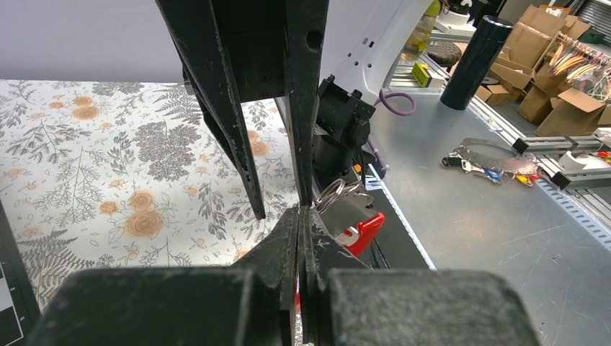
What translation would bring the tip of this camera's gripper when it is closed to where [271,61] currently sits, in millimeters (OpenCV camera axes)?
(-16, -77, 9)

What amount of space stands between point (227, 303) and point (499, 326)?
27mm

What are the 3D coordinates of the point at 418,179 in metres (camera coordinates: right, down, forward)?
(0.201, 0.005, 0.557)

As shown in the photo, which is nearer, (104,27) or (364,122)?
(364,122)

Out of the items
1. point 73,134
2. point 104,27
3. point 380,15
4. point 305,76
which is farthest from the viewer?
point 104,27

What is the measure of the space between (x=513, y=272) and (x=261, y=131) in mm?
464

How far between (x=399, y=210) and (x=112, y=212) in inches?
16.14

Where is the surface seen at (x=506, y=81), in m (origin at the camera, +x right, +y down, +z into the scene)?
(1.954, -0.930, 2.998)

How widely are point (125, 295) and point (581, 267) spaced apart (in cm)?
63.2

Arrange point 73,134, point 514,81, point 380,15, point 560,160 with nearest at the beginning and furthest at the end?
1. point 380,15
2. point 73,134
3. point 560,160
4. point 514,81

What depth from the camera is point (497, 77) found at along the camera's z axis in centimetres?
305.0

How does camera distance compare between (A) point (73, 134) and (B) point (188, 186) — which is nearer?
(B) point (188, 186)

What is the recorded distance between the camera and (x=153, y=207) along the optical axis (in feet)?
1.367

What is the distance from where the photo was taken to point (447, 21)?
1.240 metres

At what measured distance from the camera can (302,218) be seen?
12.6 centimetres

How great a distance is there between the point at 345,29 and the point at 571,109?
8.064 ft

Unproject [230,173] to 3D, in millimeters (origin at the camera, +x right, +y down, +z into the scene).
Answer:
(-120, -5, 489)

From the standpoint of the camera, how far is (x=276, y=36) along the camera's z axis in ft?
0.482

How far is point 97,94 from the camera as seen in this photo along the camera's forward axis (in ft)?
1.902

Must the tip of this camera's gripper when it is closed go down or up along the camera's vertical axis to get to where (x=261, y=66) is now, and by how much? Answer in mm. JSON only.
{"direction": "up", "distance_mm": 75}

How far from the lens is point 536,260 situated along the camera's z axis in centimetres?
46.3

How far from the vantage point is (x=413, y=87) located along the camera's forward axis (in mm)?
839

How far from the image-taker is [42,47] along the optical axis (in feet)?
1.853

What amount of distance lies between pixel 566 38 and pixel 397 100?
3.202 m

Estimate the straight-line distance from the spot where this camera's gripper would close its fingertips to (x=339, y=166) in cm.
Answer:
35.6

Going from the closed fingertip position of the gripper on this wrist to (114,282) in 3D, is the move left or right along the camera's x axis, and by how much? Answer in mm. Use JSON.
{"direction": "left", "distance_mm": 18}

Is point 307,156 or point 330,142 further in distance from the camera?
point 330,142
